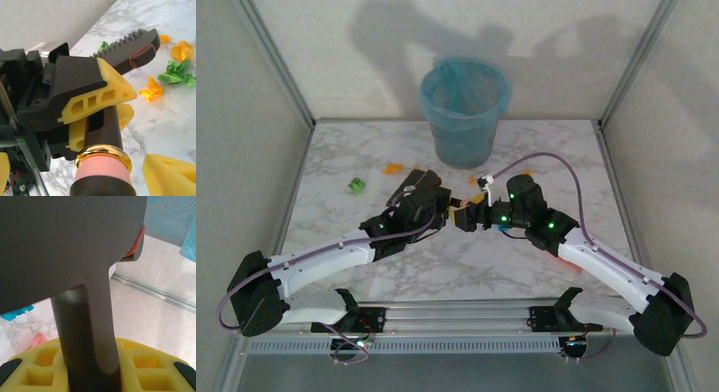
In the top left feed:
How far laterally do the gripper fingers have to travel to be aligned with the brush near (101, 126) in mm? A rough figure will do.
Right 16 mm
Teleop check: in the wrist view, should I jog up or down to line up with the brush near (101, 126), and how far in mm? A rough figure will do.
Up 15 mm
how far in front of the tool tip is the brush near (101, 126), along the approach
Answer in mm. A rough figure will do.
13 mm
